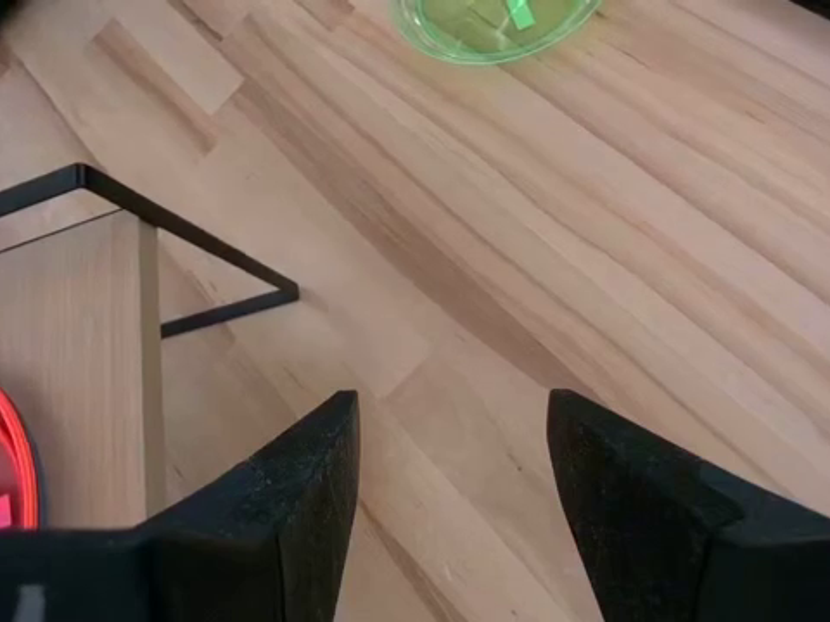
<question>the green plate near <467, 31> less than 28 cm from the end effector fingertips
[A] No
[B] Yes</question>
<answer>[A] No</answer>
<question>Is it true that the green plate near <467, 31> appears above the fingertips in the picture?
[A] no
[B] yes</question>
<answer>[B] yes</answer>
